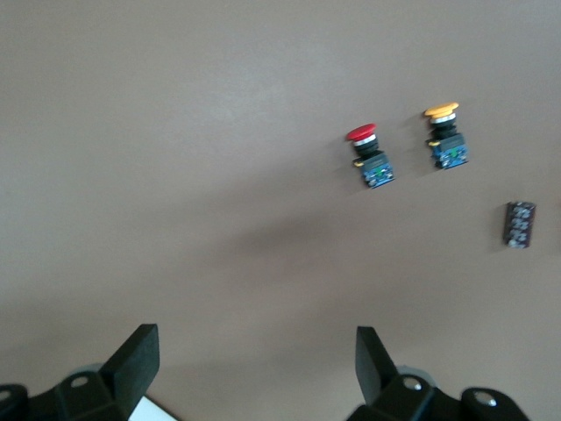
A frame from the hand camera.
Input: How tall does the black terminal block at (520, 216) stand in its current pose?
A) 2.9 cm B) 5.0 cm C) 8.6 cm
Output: A
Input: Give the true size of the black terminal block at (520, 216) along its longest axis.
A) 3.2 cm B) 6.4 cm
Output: B
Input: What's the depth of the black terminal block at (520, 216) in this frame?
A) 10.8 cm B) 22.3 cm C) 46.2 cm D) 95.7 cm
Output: C
